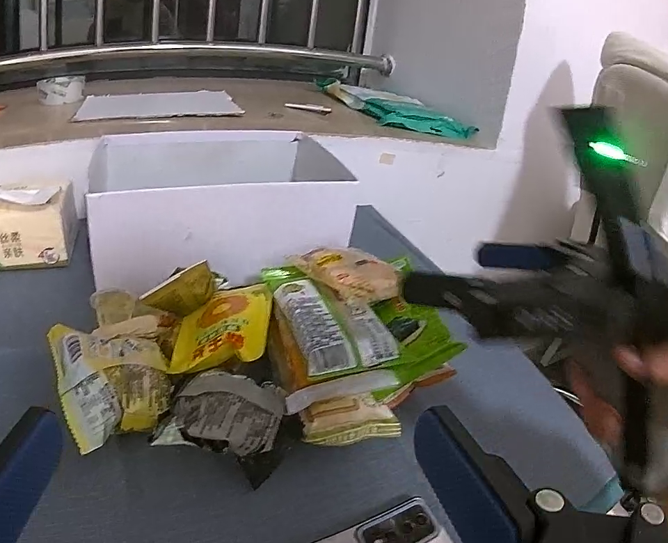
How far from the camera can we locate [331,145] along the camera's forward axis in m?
0.65

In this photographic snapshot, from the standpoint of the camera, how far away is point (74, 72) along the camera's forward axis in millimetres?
835

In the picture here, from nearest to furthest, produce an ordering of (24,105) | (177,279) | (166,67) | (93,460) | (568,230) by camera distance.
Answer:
(93,460)
(177,279)
(24,105)
(166,67)
(568,230)

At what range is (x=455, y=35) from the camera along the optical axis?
0.84 metres

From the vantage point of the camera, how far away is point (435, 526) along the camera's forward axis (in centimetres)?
25.6

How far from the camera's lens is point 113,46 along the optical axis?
0.75m

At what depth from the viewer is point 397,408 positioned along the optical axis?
1.174ft

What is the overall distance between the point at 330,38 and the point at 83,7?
65.0cm

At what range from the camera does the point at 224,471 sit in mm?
269

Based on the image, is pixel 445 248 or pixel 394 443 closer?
pixel 394 443

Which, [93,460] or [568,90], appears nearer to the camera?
[93,460]

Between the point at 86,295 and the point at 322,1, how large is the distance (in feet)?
3.29

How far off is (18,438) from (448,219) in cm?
86.0

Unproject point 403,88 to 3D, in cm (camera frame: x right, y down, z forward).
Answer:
(19.9, -47.3, 104.7)

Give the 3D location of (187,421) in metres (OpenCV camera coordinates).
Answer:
(-0.090, 0.096, 0.248)

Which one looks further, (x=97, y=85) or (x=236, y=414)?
(x=97, y=85)

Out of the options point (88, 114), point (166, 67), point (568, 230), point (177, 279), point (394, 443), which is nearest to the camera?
point (394, 443)

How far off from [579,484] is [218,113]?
2.214 ft

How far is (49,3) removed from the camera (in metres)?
0.64

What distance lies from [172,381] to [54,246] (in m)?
0.24

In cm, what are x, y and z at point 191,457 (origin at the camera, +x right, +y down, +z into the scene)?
(-9.7, 13.3, 27.2)

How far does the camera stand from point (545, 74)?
776 millimetres

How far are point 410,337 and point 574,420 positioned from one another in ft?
0.76
